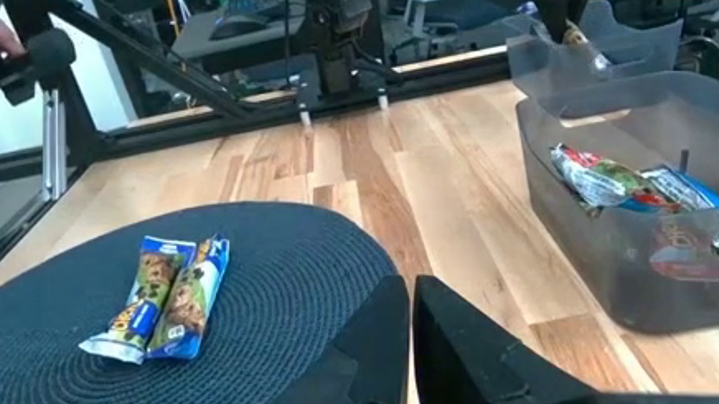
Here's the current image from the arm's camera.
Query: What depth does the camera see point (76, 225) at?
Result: 56.8 centimetres
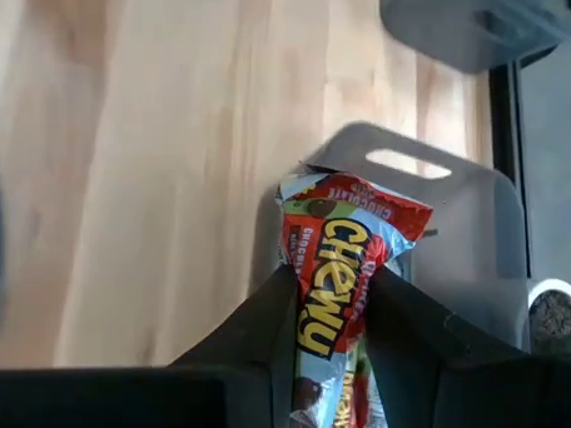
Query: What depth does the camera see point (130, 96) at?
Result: 22.0 centimetres
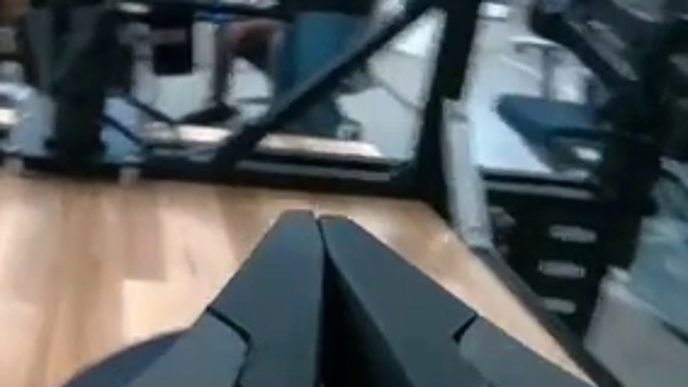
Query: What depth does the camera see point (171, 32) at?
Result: 57.4 centimetres
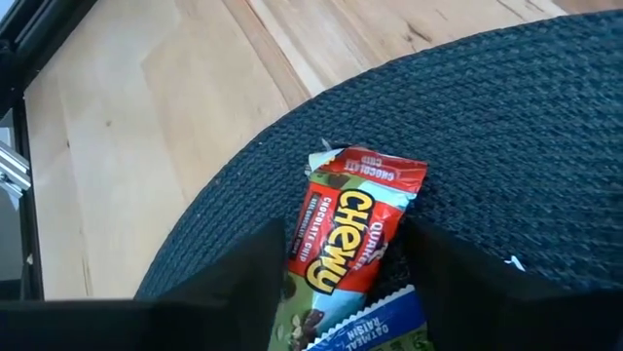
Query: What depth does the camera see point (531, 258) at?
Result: 9.3 centimetres
